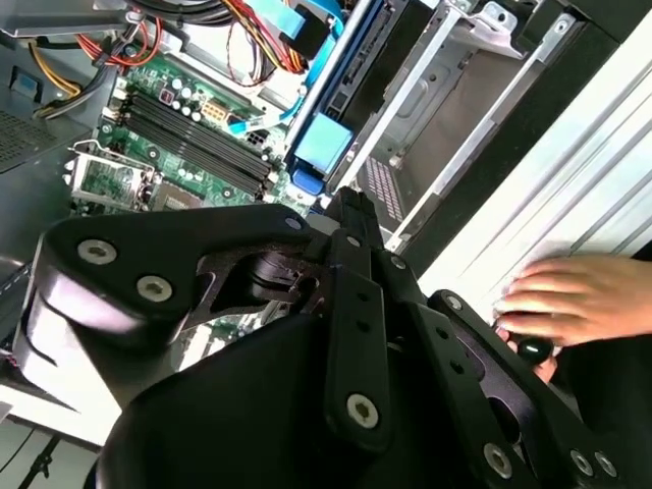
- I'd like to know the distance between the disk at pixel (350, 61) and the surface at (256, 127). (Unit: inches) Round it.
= 5
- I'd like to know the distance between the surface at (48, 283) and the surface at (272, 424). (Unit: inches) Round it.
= 2
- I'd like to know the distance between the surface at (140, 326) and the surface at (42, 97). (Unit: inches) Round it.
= 15
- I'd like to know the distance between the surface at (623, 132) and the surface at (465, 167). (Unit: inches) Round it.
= 10
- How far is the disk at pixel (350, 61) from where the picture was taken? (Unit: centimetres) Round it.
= 20
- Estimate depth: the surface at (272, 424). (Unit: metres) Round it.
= 0.06
